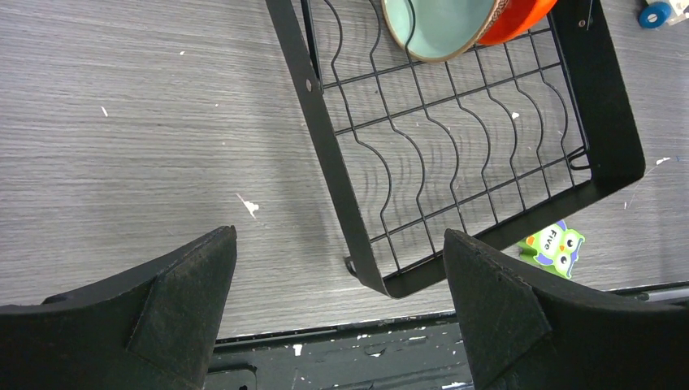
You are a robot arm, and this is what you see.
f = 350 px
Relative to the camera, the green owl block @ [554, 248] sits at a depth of 347mm.
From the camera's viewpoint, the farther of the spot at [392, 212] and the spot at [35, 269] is the spot at [392, 212].
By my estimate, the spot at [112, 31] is 249mm from the camera.
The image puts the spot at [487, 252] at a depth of 113mm.
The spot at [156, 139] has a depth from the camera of 255mm.
